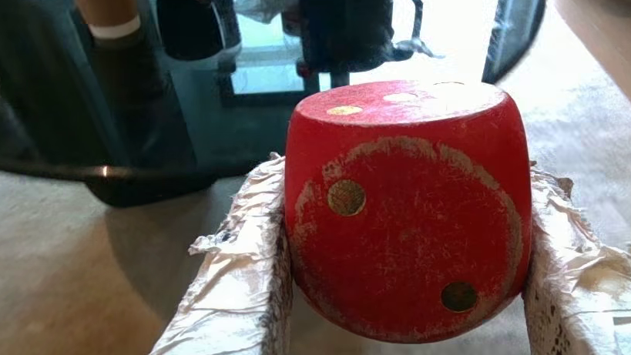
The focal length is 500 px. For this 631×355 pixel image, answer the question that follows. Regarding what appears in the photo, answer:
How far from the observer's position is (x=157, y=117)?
499 mm

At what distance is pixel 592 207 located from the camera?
3.085 ft

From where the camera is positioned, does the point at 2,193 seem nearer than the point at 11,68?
No

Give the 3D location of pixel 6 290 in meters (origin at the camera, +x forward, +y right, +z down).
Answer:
(0.888, -0.529, 0.197)

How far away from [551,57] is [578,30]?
0.675ft

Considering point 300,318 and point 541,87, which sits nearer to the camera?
point 300,318

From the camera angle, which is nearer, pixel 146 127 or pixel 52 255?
pixel 146 127

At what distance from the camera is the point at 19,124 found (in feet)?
1.64

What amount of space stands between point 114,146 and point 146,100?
2.78 inches

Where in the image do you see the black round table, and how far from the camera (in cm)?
(58, 155), 46.4 cm

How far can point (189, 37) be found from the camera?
0.61 metres

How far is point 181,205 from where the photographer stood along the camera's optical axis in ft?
3.28

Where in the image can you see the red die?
(406,211)

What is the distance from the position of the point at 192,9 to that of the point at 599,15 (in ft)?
4.59

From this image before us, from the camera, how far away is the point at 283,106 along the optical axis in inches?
19.87

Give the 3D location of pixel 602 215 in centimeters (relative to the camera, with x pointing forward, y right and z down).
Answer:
(92.8, 56.7, 7.4)

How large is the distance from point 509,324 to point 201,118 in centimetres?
58.8

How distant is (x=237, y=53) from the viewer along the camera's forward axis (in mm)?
579

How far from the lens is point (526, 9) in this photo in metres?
0.64
